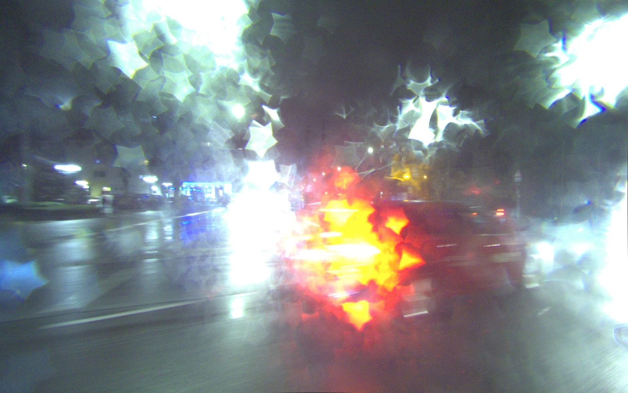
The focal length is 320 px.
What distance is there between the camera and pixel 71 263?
25.2ft

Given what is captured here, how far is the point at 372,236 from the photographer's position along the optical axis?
12.1 feet

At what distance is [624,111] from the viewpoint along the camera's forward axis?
4700 cm

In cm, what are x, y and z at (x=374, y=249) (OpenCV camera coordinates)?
(66, 55, 367)

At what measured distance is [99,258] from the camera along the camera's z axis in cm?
825

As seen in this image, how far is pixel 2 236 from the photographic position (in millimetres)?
12260

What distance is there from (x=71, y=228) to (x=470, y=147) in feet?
176

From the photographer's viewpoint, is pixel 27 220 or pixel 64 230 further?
pixel 27 220

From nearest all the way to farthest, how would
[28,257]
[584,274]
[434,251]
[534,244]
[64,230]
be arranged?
[434,251]
[534,244]
[584,274]
[28,257]
[64,230]

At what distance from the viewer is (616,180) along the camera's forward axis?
152 feet

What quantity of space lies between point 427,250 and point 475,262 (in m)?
1.02

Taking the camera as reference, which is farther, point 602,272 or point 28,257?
point 28,257

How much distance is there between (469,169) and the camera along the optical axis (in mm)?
52914

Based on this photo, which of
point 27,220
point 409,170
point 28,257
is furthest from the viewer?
point 409,170

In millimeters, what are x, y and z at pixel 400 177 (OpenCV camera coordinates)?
(7789, -1847, 29735)

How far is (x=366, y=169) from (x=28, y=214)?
24.4 meters

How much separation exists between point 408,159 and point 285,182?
41.4 feet

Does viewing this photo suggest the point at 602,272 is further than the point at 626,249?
No

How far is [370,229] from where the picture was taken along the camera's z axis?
12.4ft

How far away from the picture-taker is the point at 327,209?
4.30m

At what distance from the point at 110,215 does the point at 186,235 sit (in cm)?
1437

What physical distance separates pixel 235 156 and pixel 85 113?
22.6 meters

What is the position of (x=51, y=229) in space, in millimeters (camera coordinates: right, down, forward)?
(-12047, 1350, 14637)
